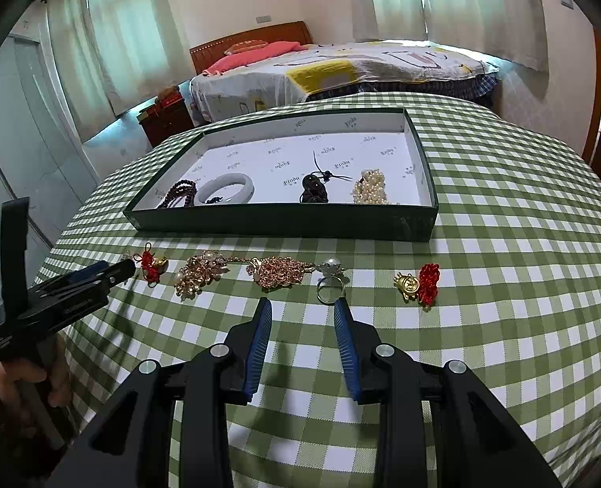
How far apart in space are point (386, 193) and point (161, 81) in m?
2.576

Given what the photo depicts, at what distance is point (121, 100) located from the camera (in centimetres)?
153.2

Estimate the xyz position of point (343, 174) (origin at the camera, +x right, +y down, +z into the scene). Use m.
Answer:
(0.045, -0.072, 0.244)

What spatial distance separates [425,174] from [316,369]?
0.555 ft

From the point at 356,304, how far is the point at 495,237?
0.438 ft

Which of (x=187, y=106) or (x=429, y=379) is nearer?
(x=429, y=379)

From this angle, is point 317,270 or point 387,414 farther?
point 317,270

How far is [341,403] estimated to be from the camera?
10.9 centimetres

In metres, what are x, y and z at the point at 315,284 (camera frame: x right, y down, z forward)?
(0.010, 0.028, 0.166)

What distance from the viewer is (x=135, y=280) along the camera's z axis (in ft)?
0.681

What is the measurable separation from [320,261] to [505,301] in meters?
0.142

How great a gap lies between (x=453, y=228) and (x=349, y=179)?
0.114 meters

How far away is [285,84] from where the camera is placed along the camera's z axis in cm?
54.4

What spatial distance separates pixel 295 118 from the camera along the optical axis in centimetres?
32.4

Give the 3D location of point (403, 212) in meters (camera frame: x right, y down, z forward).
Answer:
(0.068, -0.021, 0.150)

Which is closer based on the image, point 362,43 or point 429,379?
point 429,379

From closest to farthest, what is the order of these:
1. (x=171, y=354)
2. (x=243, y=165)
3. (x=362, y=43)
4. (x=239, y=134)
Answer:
(x=171, y=354) < (x=243, y=165) < (x=239, y=134) < (x=362, y=43)

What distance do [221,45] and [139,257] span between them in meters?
2.651

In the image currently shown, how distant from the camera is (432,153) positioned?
0.817 ft

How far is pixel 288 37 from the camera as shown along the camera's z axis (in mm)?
2011

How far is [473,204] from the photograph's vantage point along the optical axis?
18.2 centimetres

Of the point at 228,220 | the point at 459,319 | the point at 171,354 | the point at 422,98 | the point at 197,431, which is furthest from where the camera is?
the point at 422,98

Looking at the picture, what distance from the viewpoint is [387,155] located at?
10.09 inches
